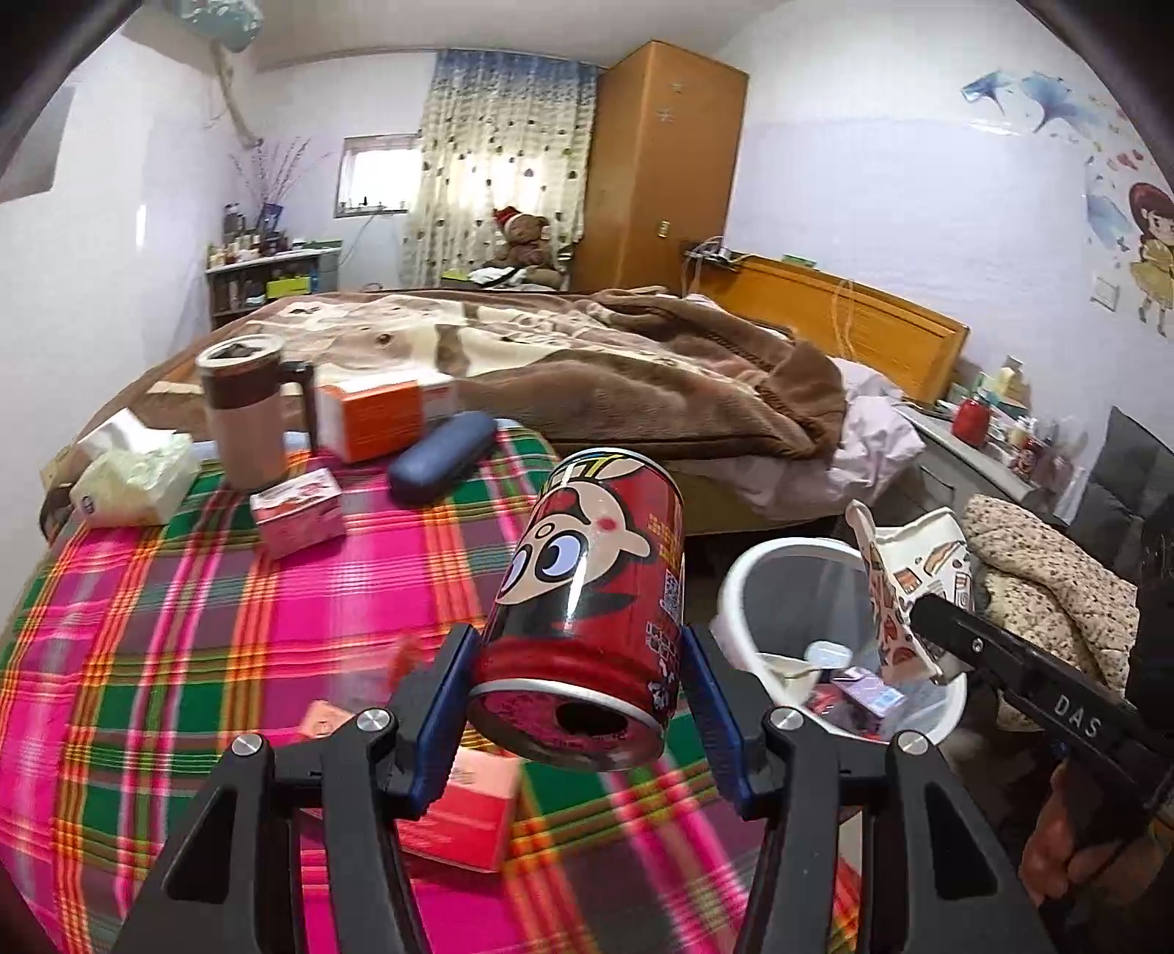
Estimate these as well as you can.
how wide is the red can near (577, 677), more than 100 millimetres? (Y/N)
Answer:
N
depth of the red can near (577, 677)
Answer in mm.
Answer:
89 millimetres
What's the straight distance from the red can near (577, 677) over to the mug near (242, 372) in mm?
Answer:
373 millimetres
